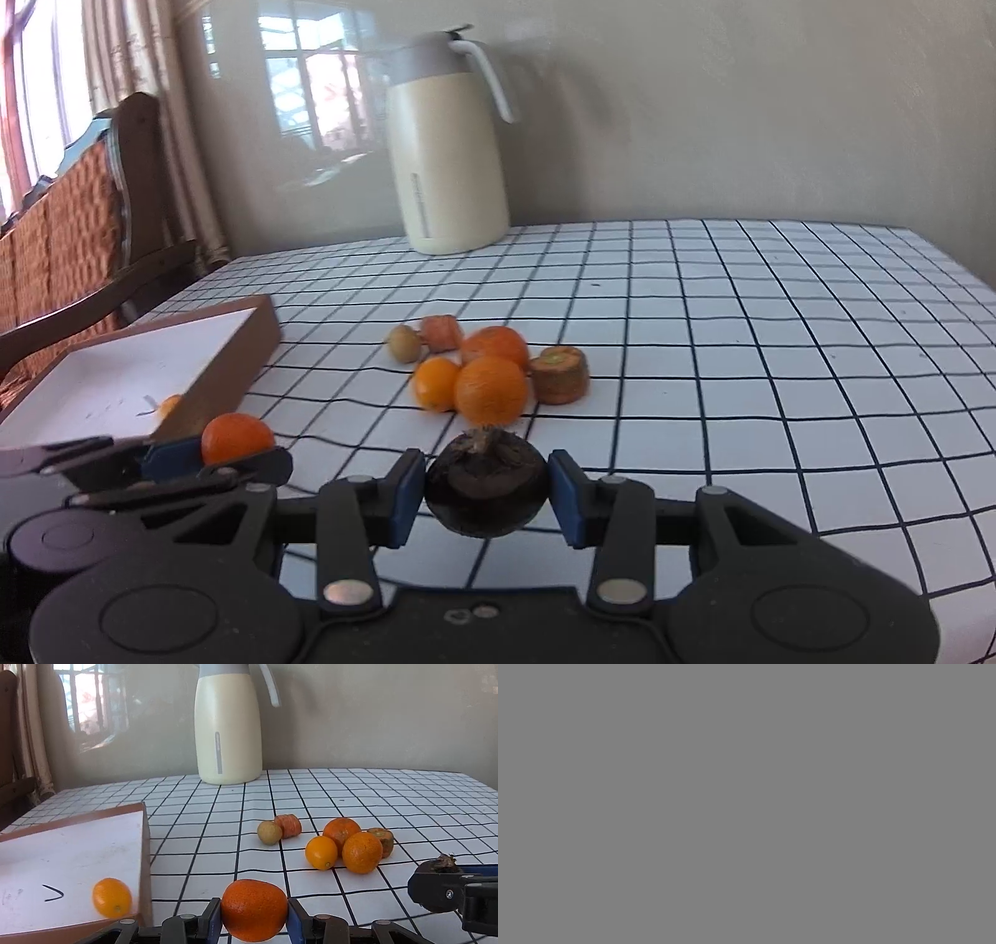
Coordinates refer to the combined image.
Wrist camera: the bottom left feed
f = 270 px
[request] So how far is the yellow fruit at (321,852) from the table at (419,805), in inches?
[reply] 10.7 inches
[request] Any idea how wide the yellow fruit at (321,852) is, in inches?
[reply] 1.3 inches
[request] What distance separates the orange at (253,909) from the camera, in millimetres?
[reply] 132 millimetres
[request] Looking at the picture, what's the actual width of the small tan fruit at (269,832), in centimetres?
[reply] 2.8 centimetres
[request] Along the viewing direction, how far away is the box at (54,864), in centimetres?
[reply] 27.7 centimetres
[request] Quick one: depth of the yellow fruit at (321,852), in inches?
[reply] 9.9 inches
